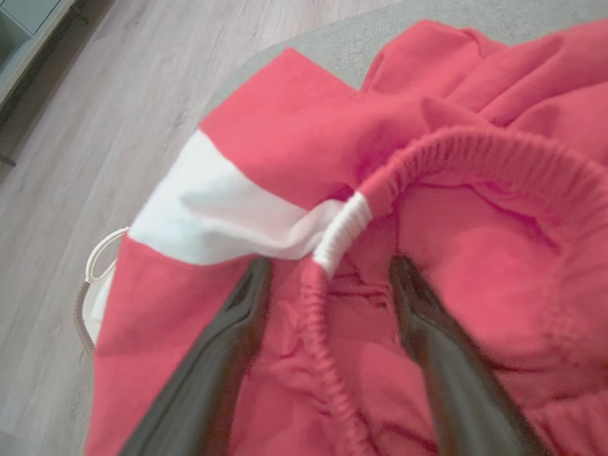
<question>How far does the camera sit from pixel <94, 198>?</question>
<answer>About 1011 millimetres.</answer>
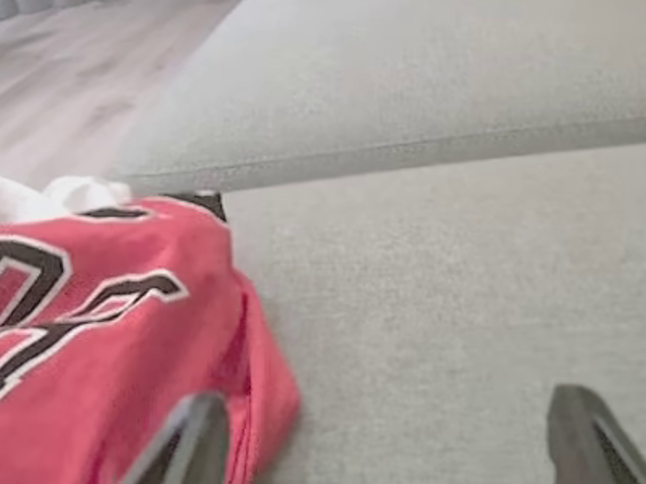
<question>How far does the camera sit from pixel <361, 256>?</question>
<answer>About 336 millimetres.</answer>
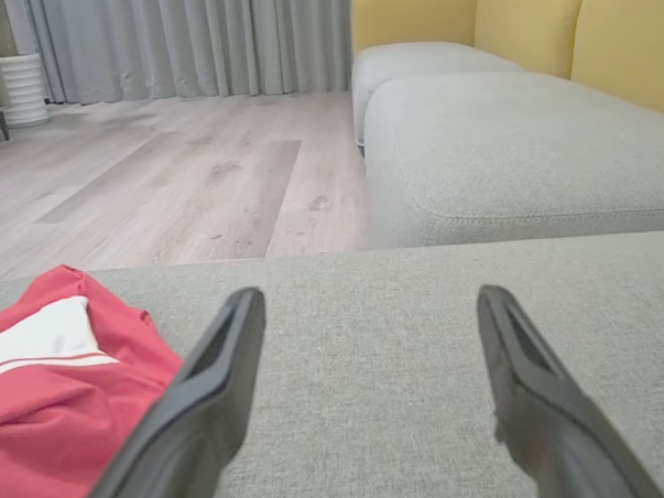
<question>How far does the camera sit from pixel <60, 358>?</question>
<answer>About 250 millimetres.</answer>
